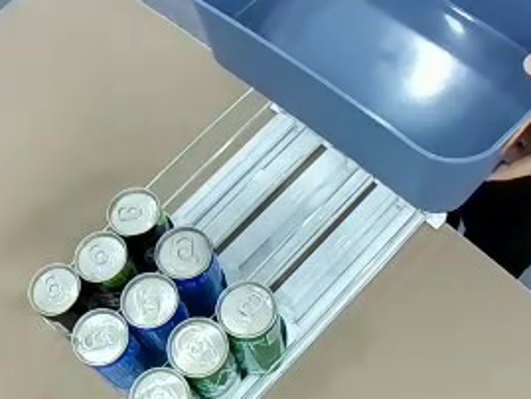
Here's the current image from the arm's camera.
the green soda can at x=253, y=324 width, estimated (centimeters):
4.4
